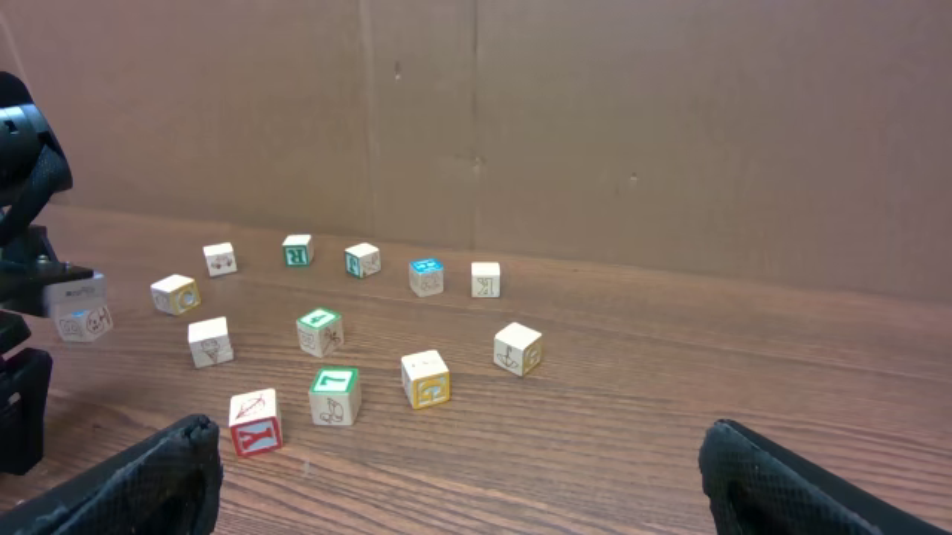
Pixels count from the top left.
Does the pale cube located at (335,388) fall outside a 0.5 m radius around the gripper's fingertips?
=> No
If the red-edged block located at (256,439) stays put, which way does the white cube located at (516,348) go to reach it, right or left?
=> left
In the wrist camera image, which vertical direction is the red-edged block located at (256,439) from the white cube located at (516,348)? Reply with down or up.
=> down
